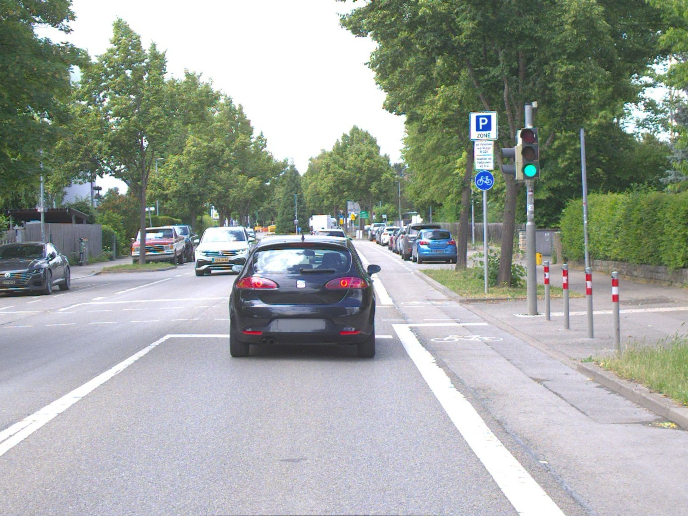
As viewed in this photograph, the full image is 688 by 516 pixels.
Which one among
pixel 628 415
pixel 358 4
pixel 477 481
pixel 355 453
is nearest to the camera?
pixel 477 481

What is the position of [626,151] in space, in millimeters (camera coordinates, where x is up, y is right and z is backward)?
(4346, 11616, -60771)

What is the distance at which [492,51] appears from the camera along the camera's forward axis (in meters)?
33.4

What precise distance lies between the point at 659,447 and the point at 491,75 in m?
23.8

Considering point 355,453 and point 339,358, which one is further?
point 339,358

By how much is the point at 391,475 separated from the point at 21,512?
2470 mm

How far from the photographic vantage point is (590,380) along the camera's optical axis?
15.0 meters

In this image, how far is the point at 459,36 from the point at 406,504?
25554 mm

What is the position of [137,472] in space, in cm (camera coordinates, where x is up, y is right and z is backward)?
(-136, -131, -933)

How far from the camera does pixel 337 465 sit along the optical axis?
964cm

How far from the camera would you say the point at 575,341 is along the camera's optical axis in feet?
65.1

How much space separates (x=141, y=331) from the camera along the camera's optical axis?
887 inches

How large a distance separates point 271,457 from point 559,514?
8.50ft

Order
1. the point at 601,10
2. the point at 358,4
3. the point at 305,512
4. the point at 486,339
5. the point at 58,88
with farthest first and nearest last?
the point at 58,88
the point at 358,4
the point at 601,10
the point at 486,339
the point at 305,512

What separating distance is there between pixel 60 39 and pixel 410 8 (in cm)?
1509

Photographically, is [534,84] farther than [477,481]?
Yes

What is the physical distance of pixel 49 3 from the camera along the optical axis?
44.5 metres

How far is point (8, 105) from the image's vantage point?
43.9m

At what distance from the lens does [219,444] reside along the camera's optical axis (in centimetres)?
1057

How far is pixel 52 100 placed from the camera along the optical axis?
4283 centimetres

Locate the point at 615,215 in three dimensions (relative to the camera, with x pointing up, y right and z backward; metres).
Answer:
(1.16, 7.52, -40.92)

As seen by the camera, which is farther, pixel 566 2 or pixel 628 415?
pixel 566 2

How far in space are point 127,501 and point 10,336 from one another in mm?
14863
